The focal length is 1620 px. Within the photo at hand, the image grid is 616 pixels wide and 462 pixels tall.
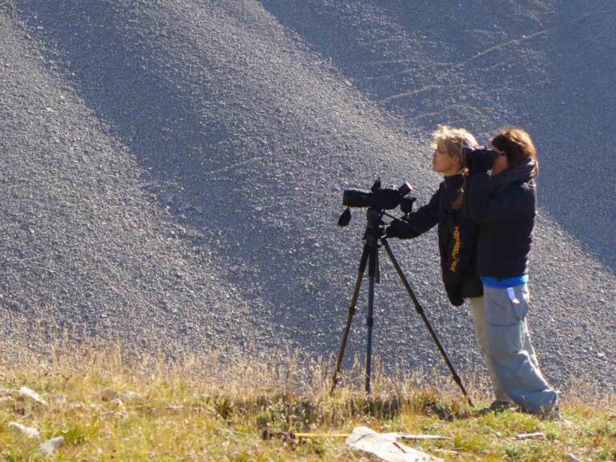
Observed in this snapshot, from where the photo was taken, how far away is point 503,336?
10.5 meters

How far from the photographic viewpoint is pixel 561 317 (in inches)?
757

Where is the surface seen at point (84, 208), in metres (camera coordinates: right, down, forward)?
(-2.89, -0.29, 20.83)

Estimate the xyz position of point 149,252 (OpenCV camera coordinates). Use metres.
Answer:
(-1.95, 0.27, 19.90)

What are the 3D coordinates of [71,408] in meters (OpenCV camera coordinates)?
(-1.38, 1.04, 9.40)

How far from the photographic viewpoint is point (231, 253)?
66.8 ft

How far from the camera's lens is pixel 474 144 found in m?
10.7

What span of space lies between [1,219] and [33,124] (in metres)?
3.94

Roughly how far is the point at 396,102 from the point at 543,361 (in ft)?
36.7

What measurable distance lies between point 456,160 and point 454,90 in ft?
61.3

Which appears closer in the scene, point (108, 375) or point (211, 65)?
point (108, 375)

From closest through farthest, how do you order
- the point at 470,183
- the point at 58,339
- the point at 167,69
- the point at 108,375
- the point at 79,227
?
the point at 470,183 < the point at 108,375 < the point at 58,339 < the point at 79,227 < the point at 167,69

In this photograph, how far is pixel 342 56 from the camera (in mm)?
30243

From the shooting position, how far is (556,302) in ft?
64.3

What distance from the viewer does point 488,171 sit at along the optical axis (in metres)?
11.4

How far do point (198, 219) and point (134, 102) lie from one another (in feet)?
15.8

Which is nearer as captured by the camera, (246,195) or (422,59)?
(246,195)

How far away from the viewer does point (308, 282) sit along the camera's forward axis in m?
19.3

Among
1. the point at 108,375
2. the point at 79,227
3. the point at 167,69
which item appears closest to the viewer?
the point at 108,375

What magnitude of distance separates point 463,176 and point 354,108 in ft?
54.6

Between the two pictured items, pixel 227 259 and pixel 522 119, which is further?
pixel 522 119

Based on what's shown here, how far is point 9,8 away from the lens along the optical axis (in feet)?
95.8

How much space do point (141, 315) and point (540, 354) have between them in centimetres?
445
